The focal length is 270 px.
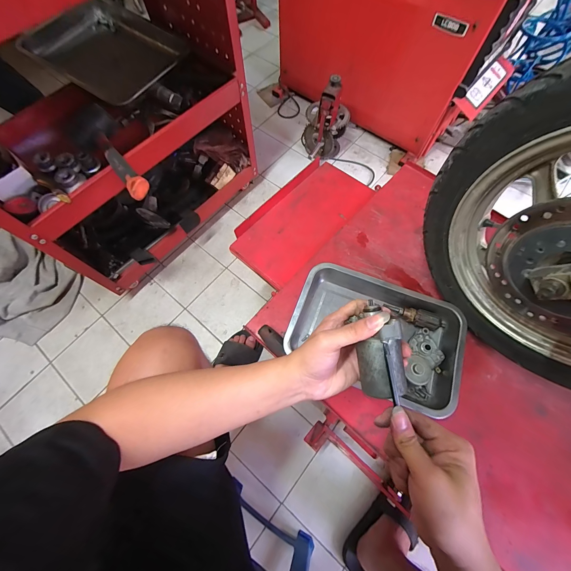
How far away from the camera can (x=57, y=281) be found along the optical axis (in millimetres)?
895

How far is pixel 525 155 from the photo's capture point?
0.331m

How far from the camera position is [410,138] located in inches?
43.29

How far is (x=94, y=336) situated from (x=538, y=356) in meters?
1.120

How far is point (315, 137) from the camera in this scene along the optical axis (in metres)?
1.081

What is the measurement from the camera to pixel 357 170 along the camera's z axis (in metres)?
1.106

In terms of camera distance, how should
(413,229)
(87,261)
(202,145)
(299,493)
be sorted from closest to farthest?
(413,229) → (299,493) → (87,261) → (202,145)

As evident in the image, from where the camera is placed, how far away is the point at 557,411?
18.74 inches

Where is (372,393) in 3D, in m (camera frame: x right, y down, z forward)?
(0.096, 0.119, 0.293)

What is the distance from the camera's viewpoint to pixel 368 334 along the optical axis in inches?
10.77

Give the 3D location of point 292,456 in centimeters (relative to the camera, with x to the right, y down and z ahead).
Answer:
(2.0, 46.9, 72.8)

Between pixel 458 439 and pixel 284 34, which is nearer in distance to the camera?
pixel 458 439

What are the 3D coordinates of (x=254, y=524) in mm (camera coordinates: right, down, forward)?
(-80, 609, 677)

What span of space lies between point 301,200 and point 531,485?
692 millimetres

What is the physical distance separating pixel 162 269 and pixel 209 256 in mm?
178

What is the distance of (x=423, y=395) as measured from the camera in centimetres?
48.3

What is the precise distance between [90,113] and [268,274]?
1.905 ft

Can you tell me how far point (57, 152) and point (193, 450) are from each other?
753 millimetres

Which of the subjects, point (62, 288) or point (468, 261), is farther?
point (62, 288)

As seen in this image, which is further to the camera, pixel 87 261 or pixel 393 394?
pixel 87 261

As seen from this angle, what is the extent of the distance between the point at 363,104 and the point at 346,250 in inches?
37.69

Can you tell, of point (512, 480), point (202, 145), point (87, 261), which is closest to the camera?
point (512, 480)

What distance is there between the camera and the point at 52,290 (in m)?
0.886
